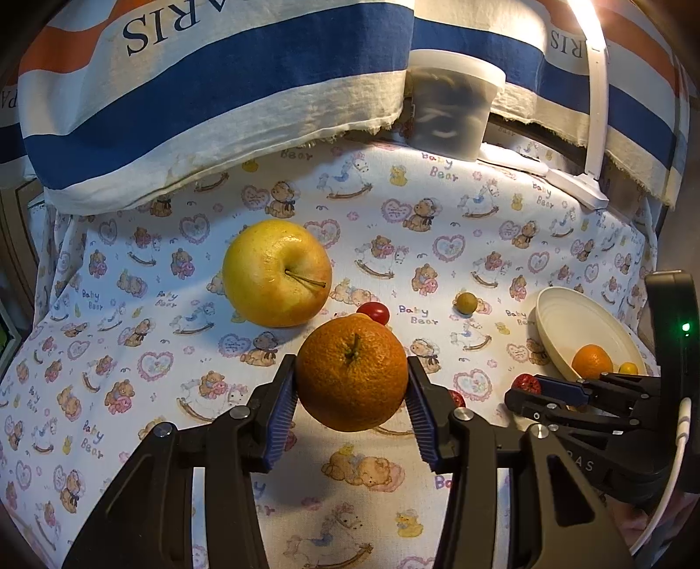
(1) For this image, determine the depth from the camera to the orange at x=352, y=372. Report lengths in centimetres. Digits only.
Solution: 9.4
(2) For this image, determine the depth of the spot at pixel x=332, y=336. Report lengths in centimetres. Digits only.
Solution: 10.4
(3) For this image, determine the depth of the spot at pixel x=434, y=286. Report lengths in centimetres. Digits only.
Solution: 28.5
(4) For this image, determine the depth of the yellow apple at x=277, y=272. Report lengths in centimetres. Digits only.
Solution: 18.8
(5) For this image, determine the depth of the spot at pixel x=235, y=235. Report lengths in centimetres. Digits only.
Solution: 25.0
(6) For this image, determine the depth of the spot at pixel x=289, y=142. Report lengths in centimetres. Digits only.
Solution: 17.1
